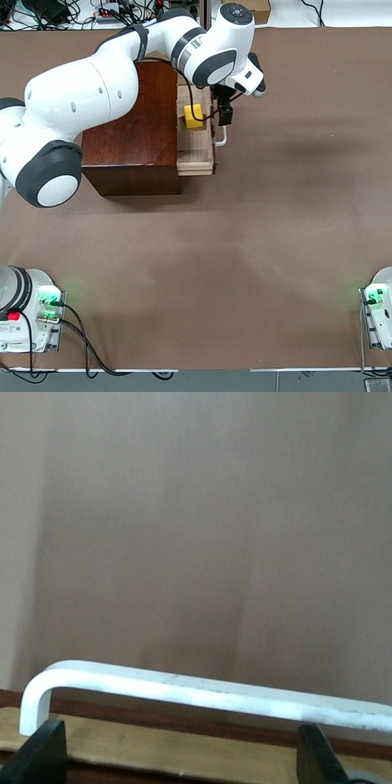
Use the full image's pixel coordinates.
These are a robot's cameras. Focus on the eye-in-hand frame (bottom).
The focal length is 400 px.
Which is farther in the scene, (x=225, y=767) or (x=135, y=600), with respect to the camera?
(x=135, y=600)

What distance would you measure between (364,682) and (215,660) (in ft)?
0.393

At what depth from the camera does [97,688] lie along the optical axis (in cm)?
15.9

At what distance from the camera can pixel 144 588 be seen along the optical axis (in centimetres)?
30.5

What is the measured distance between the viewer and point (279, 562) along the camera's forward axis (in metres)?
0.294

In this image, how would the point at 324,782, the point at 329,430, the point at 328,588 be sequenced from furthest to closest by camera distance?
the point at 328,588
the point at 329,430
the point at 324,782

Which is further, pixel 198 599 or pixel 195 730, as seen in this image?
pixel 198 599

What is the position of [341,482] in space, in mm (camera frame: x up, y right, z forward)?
(76, 104, 280)

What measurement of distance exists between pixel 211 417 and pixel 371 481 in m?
0.122

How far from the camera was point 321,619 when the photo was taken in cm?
30.1

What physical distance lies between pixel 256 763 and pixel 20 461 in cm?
26.0

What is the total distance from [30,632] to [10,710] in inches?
5.65

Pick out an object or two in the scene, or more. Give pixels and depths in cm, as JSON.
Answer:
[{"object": "white handle", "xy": [223, 699], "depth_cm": 15.5}]

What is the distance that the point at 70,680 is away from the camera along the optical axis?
158 mm

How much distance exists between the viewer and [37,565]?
0.306m

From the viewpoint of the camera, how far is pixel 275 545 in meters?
0.292

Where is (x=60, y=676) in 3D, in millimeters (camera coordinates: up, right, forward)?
(-35, -54, 158)

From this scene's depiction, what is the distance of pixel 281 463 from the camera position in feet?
0.921
